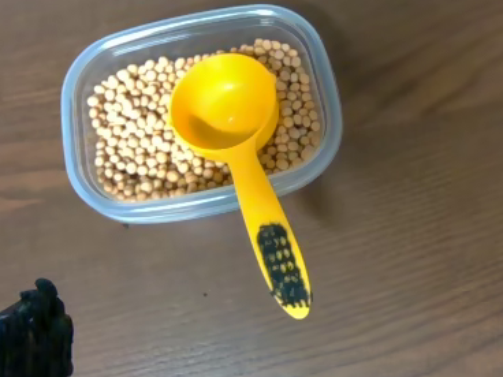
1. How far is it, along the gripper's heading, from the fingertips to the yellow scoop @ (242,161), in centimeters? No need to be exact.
14 centimeters
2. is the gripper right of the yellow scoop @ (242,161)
yes
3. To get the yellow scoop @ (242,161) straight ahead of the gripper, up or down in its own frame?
down
